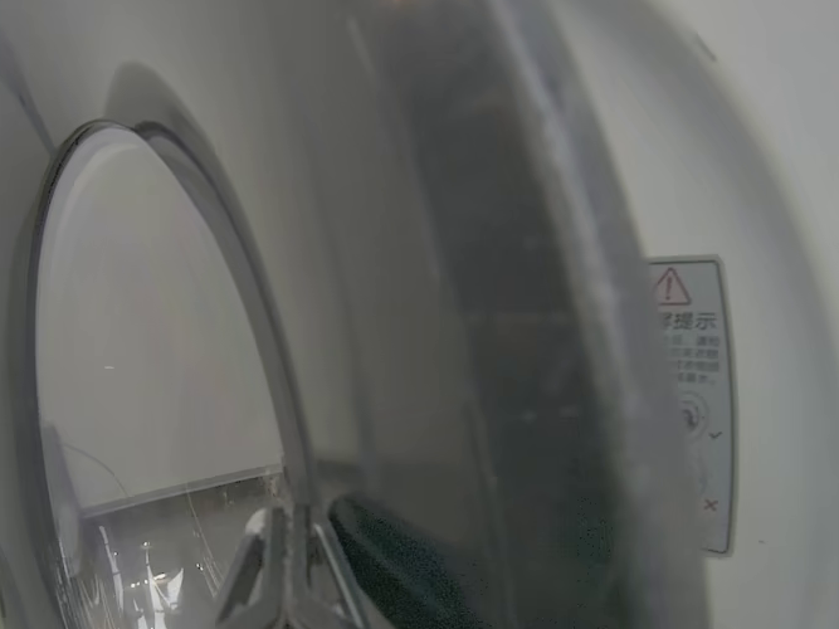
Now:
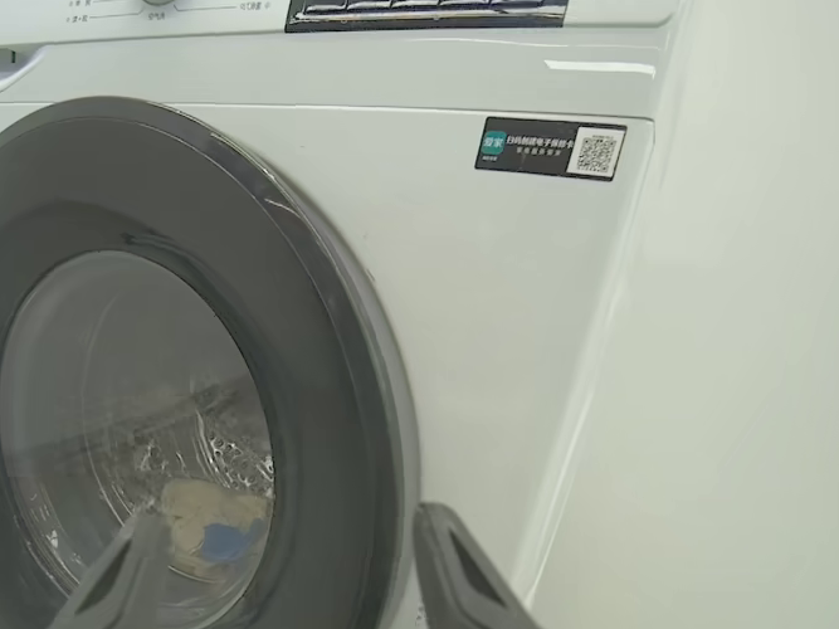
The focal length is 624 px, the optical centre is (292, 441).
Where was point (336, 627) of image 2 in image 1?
out of view
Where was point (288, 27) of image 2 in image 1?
out of view
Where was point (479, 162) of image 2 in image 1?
out of view
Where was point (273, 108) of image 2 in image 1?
out of view
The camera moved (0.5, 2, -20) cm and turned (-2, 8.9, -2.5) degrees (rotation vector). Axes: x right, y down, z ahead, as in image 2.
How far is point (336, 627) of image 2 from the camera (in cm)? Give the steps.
In image 1: out of view, so can't triangulate
Depth by eye ≈ 36.0 cm
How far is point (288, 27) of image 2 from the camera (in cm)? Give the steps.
In image 1: out of view, so can't triangulate
Depth by eye ≈ 31.7 cm
